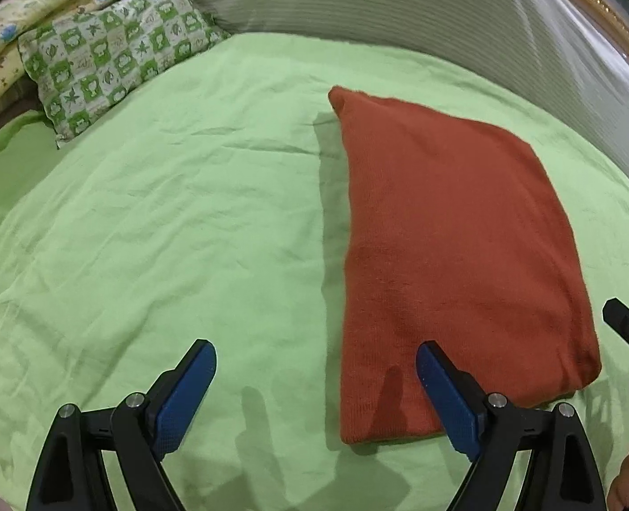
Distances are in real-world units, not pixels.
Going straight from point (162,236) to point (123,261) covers 3.7 centimeters.
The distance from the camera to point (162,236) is 18.5 centimeters.
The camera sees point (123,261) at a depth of 17.0 centimeters.
